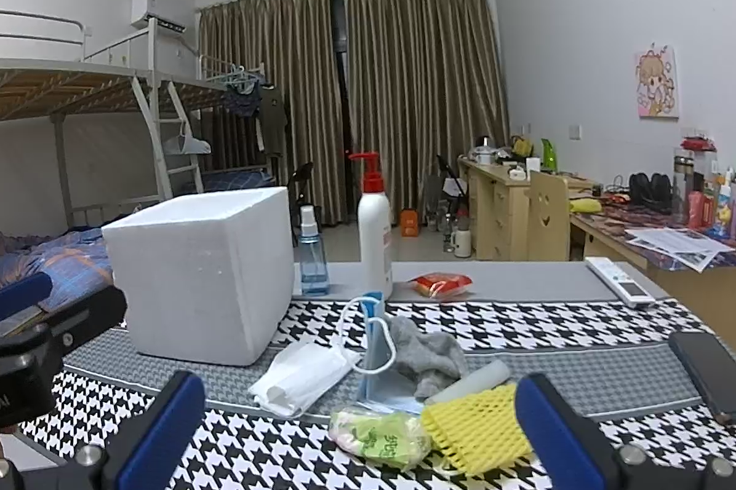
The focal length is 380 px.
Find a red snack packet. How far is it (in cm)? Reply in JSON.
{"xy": [440, 284], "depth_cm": 50.5}
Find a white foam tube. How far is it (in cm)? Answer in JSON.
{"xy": [472, 381], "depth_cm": 30.6}
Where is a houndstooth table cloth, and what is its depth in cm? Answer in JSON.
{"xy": [296, 482], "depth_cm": 23.4}
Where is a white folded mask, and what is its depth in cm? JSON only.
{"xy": [299, 370], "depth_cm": 34.8}
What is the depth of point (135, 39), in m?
2.56
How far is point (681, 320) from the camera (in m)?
0.37
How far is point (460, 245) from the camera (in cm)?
288.6
